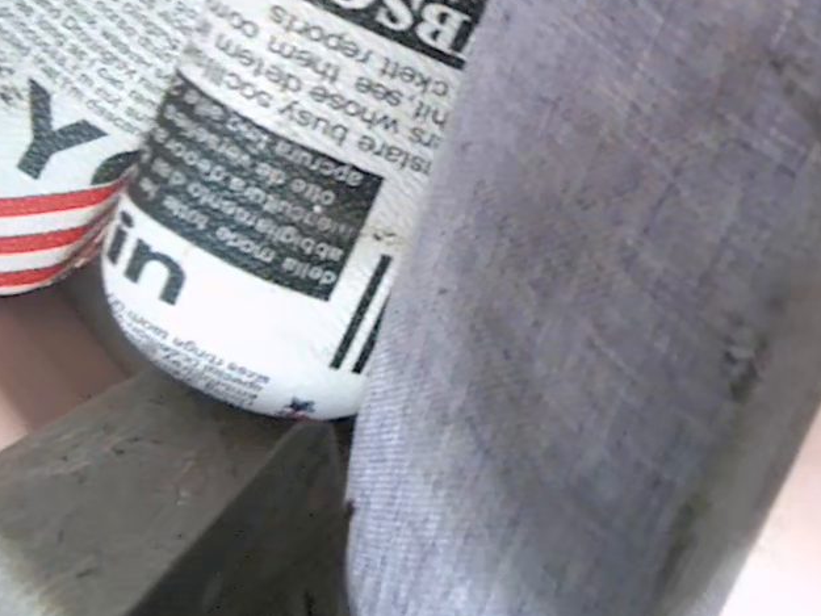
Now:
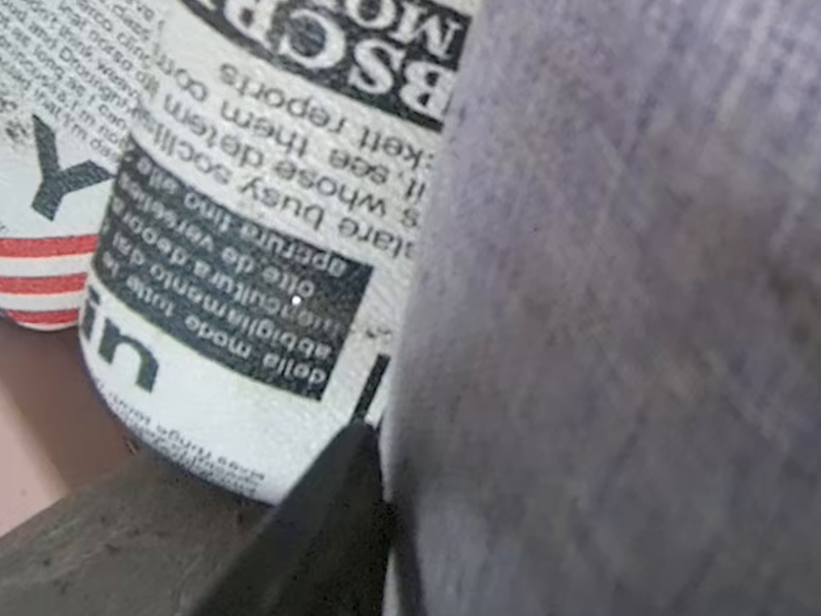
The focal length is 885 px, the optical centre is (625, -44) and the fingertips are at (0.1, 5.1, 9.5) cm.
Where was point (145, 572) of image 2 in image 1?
[147, 469]
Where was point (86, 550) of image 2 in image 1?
[95, 451]
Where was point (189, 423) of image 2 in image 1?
[206, 332]
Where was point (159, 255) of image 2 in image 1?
[198, 174]
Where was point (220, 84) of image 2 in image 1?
[269, 23]
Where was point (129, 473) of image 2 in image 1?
[123, 393]
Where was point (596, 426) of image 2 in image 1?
[641, 187]
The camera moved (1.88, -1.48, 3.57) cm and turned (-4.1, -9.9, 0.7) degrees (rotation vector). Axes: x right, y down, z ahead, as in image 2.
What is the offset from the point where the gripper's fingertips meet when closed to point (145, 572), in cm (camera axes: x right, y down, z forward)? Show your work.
In image 1: (147, 469)
Lens distortion: small
Corrected for the turn = (147, 469) rotated by (4.1, 9.9, -0.7) degrees = (347, 360)
Parallax in y = 360 - 572 = -212 px
Pixels from centre = 360 - (-44) = 404 px
Depth = (focal length · move down - pixels from centre · move ahead) / parallax = (885 · (-1.48) - 404 · 3.57) / (-212) = (-1309.8 - 1442.28) / (-212) = -2752.08 / (-212) = 13.0 cm
Right of the camera ≈ -7.1 cm
Down from the camera ≈ 8.4 cm
From the fingertips = (right, down, depth) - fingertips = (-7.1, 8.4, 13.0) - (0.1, 5.1, 9.5) = (-7.2, 3.3, 3.5) cm
Between the fingers? no
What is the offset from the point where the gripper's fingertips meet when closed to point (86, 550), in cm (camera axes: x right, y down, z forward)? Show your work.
In image 1: (95, 451)
Lens distortion: small
Corrected for the turn = (95, 451) rotated by (4.1, 9.9, -0.7) degrees = (304, 341)
Parallax in x = 304 - 86 = 218 px
Pixels from centre = 304 - 625 = -321 px
Depth = (focal length · move right - pixels from centre · move ahead) / parallax = (885 · 1.88 - (-321) · 3.57) / 218 = (1663.8 - (-1145.97)) / 218 = 2809.77 / 218 = 12.9 cm
Right of the camera ≈ -7.9 cm
Down from the camera ≈ 8.1 cm
From the fingertips = (right, down, depth) - fingertips = (-7.9, 8.1, 12.9) - (0.1, 5.1, 9.5) = (-8.0, 3.0, 3.4) cm
Between the fingers? no
